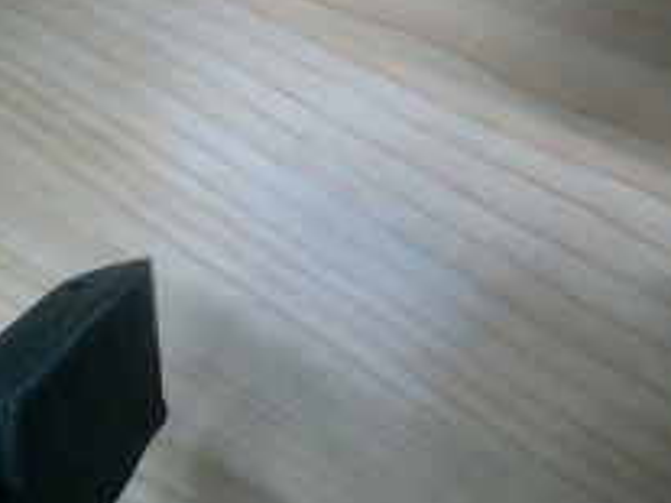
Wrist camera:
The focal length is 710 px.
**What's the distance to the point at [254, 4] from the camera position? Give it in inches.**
Its depth is about 6.5 inches.

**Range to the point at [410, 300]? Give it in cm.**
Roughly 12.3 centimeters from the viewpoint.

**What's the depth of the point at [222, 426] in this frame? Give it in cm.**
It's roughly 11.6 centimeters from the lens.

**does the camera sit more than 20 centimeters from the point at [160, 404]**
No.

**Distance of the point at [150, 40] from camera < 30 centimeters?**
Yes.

